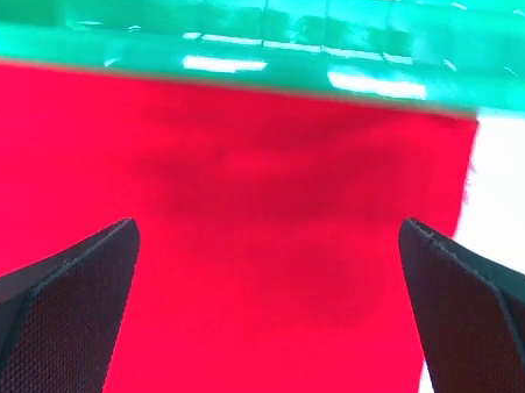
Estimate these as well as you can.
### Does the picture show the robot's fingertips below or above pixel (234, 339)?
Above

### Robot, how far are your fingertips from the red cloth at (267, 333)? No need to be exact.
Around 9 cm

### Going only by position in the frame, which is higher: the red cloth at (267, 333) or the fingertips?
The fingertips

